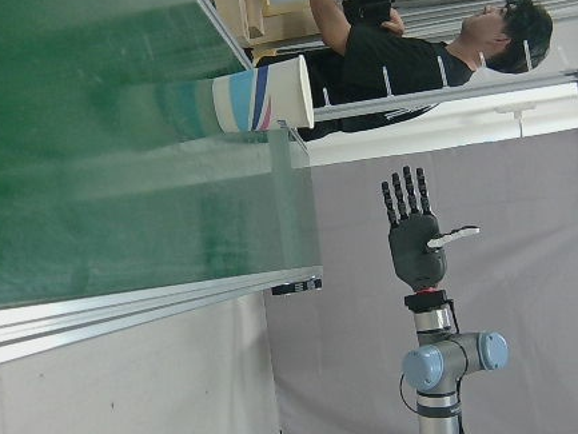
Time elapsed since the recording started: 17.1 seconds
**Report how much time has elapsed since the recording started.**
17.1 seconds have elapsed since the recording started.

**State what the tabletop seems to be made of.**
Green-tinted glass

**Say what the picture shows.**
A sideways view shows a striped cup on a shiny green surface, with a robotic arm ending in a black hand and a person in the background.

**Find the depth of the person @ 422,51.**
5.8 ft.

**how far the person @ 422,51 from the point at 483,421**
approx 3.4 ft

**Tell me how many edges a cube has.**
A cube has 12 edges.

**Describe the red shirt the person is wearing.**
The person's shirt is black, not red.

